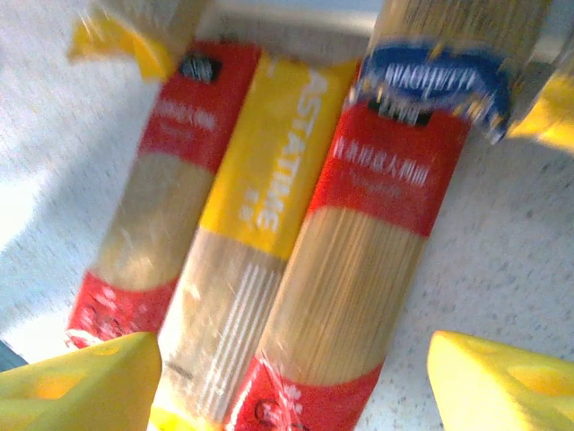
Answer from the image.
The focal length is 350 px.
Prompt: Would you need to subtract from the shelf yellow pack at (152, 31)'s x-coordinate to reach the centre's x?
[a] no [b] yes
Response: a

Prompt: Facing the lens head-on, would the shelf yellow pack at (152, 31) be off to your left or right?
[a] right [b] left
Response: a

